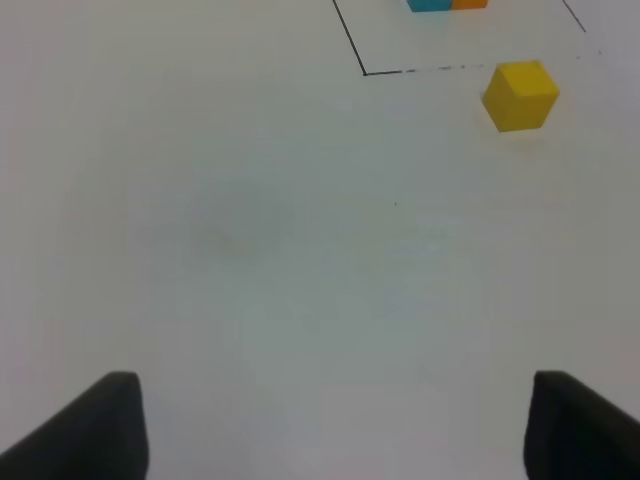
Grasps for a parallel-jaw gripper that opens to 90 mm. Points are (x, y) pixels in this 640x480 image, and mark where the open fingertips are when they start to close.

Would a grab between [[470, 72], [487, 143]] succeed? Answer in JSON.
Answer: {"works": false, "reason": "slips"}

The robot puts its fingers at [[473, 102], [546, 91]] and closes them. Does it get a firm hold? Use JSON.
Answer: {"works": true}

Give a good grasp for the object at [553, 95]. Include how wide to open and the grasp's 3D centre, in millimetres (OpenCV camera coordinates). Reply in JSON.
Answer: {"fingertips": [[481, 72], [509, 142]], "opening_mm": 80, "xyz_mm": [141, -105, 491]}

